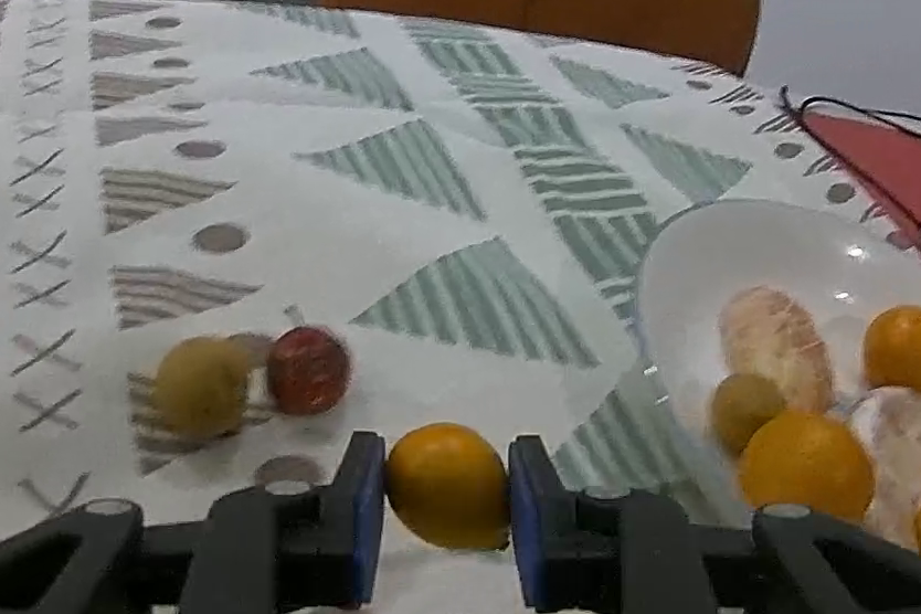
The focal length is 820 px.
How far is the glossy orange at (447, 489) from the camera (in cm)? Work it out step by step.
Actual span ≈ 2.2 cm
Edge pixels: (447, 423), (447, 549)
Apparent span = 549 - 423 = 126 px
Depth = focal length * actual span / apparent span = 820 * 2.2 / 126 = 14.3 cm
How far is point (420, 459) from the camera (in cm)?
13.8
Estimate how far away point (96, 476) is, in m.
0.194
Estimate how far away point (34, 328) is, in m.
0.218
